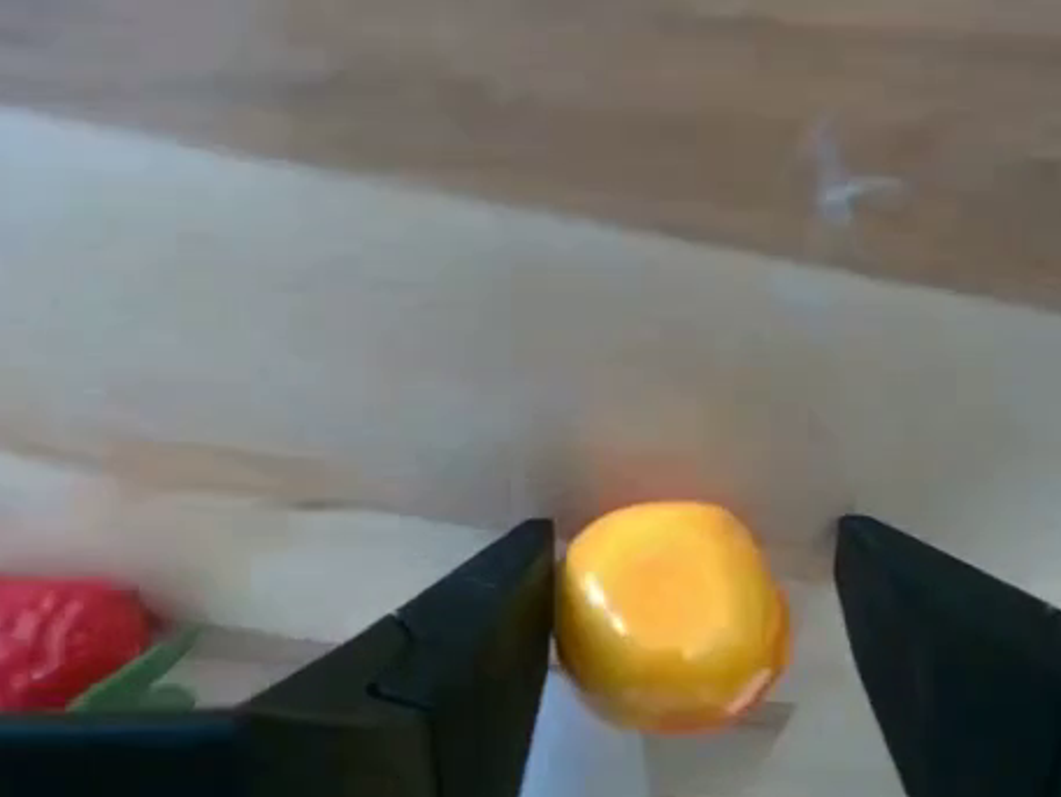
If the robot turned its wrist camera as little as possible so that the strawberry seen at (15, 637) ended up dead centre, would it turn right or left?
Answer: Left.
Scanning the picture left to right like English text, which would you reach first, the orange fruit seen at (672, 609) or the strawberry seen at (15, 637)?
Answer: The strawberry.
